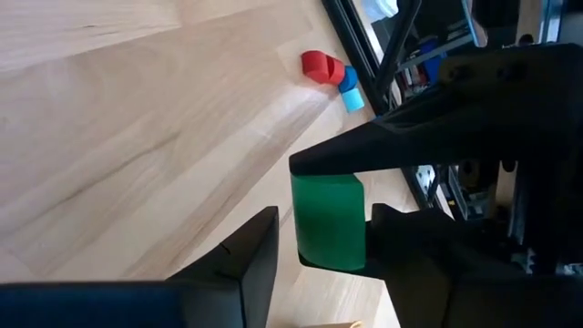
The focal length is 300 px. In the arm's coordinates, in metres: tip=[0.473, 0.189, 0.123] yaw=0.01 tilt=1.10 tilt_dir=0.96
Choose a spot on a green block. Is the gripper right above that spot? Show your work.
Green block: pixel (329, 196)
Going straight down, the gripper lands at: (322, 215)
Error right in the picture: about -0.007 m (measured parallel to the ground, though from here the point appears right of the landing spot)
Error up in the picture: about 0.003 m
Picture right, in the arm's axes = (cos(yaw), sin(yaw)) = (cos(0.01), sin(0.01)) = (1.000, 0.010)
Picture up, in the arm's axes = (-sin(yaw), cos(yaw)) = (-0.010, 1.000)
Move = error right * picture right + error up * picture up = -0.007 * (1.000, 0.010) + 0.003 * (-0.010, 1.000) = (-0.007, 0.003) m
Target = tip + move = (0.473, 0.189) + (-0.007, 0.003) = (0.466, 0.192) m
Length of the move = sqrt((-0.007)^2 + 0.003^2) = 0.008 m
Lined up (within 0.02 m)? 0.008 < 0.02, so yes
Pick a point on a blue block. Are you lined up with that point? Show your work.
Blue block: pixel (349, 82)
Going straight down, the gripper lands at: (322, 215)
Error right in the picture: about 0.205 m
Error up in the picture: about 0.254 m
Picture right, in the arm's axes = (cos(yaw), sin(yaw)) = (cos(0.01), sin(0.01)) = (1.000, 0.010)
Picture up, in the arm's axes = (-sin(yaw), cos(yaw)) = (-0.010, 1.000)
Move = error right * picture right + error up * picture up = 0.205 * (1.000, 0.010) + 0.254 * (-0.010, 1.000) = (0.202, 0.256) m
Target = tip + move = (0.473, 0.189) + (0.202, 0.256) = (0.675, 0.445) m
Length of the move = sqrt(0.202^2 + 0.256^2) = 0.326 m
Lined up (within 0.02 m)? 0.326 >= 0.02, so no
